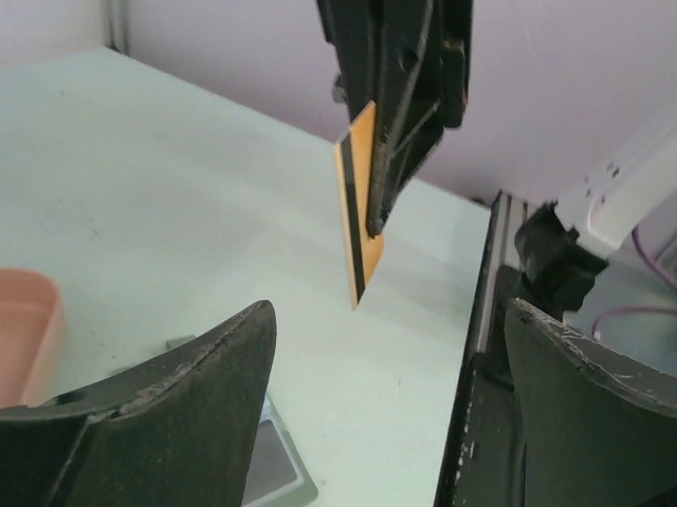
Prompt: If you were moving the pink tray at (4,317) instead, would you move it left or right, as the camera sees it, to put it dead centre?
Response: Right.

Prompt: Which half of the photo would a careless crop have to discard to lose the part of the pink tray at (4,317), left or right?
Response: Left.

